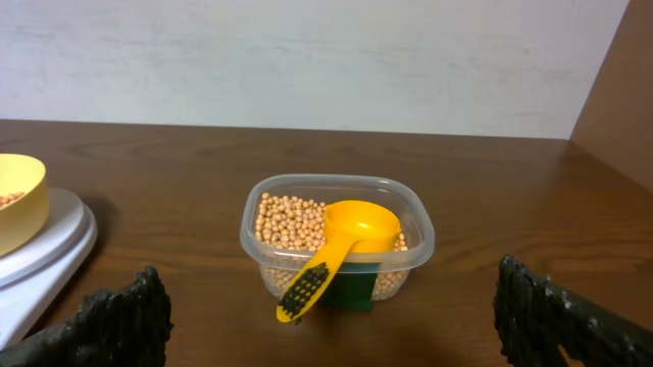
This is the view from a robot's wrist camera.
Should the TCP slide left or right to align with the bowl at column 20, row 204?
left
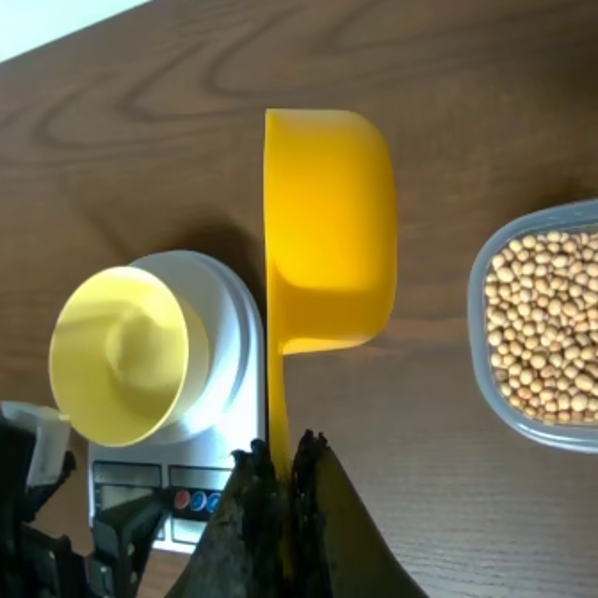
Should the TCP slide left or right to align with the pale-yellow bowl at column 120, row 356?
left
